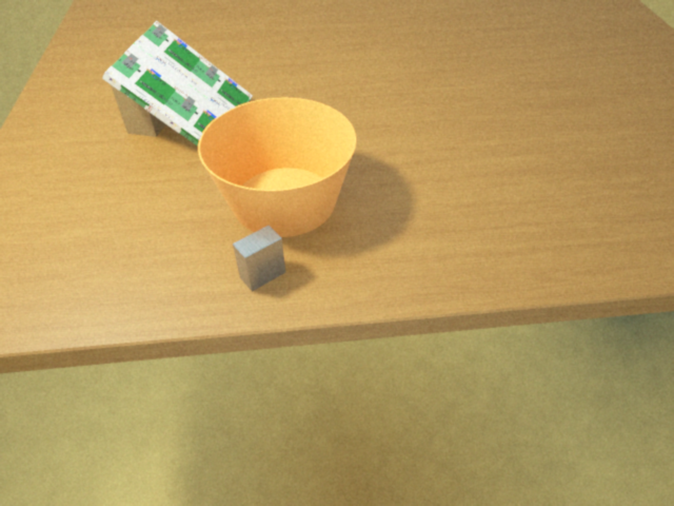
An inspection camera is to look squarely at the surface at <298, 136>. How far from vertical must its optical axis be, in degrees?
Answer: 75°.
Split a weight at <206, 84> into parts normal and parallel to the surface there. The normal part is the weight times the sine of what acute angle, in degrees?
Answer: 51°.
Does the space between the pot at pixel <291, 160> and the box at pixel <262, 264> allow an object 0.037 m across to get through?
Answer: No.
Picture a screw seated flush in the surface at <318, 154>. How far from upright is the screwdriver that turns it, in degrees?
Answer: 75°.
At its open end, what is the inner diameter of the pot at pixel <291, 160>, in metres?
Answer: 0.159 m.
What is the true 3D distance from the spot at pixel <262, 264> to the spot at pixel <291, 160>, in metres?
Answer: 0.185 m.
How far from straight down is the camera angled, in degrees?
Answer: 43°.
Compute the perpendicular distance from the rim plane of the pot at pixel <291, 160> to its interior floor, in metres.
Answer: 0.082 m.
